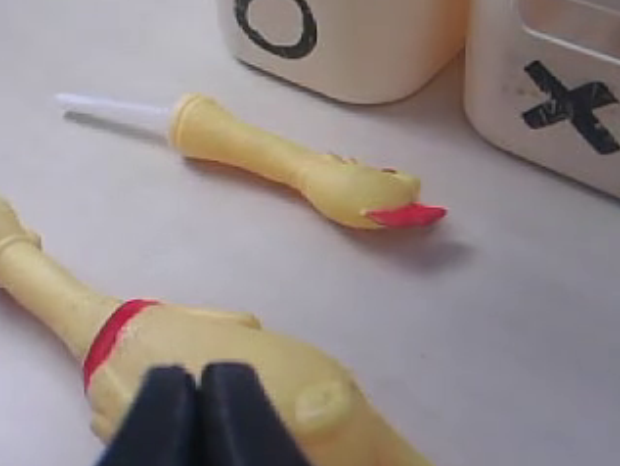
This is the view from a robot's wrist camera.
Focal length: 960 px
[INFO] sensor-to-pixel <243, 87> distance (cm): 63.8
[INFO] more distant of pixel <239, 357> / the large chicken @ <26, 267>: large chicken @ <26, 267>
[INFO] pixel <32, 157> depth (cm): 58.8
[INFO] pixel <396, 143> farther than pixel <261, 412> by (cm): 49.1
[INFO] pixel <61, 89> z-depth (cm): 64.0
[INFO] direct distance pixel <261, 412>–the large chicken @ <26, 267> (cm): 39.2
